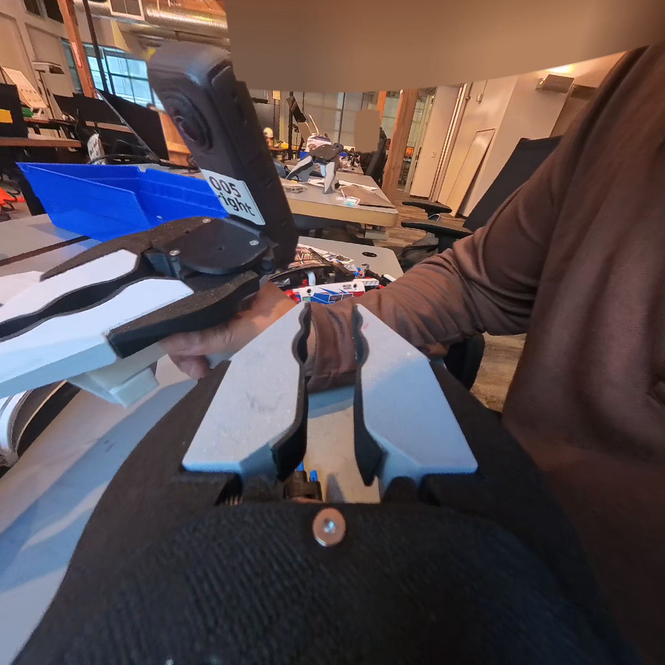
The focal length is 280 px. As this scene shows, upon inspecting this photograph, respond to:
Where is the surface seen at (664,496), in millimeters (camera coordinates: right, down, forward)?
(150, 74, 126)

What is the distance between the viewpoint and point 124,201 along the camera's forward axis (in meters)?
0.408

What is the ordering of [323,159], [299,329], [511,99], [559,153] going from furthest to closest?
[511,99]
[323,159]
[559,153]
[299,329]

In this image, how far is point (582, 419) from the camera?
0.542 ft

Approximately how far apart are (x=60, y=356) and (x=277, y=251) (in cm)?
11.7

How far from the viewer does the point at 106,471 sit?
17.2 cm

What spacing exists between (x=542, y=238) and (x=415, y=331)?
0.435ft

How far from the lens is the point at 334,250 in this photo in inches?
24.69

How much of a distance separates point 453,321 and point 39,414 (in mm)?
370

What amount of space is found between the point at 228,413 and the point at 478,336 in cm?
95.9

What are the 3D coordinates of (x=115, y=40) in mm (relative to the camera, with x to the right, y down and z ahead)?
(-3891, -5237, 4995)

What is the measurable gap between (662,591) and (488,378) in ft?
4.733

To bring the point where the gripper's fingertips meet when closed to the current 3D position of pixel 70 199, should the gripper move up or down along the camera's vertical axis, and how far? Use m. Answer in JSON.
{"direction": "up", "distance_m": 0.205}

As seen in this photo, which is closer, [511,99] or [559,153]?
[559,153]

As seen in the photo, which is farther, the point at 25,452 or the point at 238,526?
the point at 25,452

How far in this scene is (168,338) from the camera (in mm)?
147

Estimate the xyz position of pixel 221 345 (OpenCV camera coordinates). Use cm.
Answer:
(-6.6, 0.7, 16.5)

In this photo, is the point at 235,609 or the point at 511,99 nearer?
the point at 235,609

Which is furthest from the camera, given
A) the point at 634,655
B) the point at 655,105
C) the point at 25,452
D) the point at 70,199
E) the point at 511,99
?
the point at 511,99

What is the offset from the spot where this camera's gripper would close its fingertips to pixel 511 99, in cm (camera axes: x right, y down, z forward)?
(292.3, -377.8, 439.8)

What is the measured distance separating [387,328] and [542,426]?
6.29 inches

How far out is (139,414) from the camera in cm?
20.9

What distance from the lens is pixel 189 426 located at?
2.84 inches

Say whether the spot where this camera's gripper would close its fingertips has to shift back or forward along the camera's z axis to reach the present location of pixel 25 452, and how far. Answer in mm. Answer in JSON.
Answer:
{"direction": "forward", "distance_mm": 24}

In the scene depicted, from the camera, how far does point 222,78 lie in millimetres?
114

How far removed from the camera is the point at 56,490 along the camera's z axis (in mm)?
160

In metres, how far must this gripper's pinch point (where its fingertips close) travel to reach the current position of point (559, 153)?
0.218
